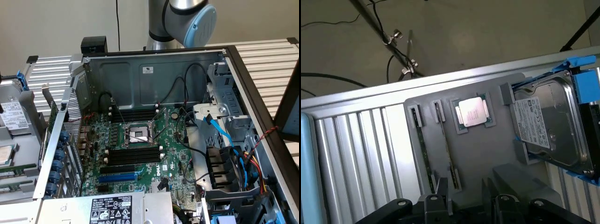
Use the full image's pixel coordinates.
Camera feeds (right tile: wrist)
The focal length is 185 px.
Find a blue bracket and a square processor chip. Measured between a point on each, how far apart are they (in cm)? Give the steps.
Blue bracket: pixel (585, 86), depth ≈ 15.6 cm
Square processor chip: pixel (472, 113), depth ≈ 29.1 cm
Difference in the image plane ≈ 8.4 cm
Depth difference = 29.1 - 15.6 = 13.5 cm
Straight-line distance = sqrt(difference in the image plane^2 + depth difference^2) = sqrt(8.4^2 + 13.5^2) = 15.9 cm
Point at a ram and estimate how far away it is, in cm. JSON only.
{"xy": [424, 156], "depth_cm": 28.4}
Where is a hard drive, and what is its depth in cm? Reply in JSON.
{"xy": [549, 123], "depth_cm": 20.1}
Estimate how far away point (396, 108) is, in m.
0.308
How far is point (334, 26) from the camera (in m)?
1.151
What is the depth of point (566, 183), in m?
0.316
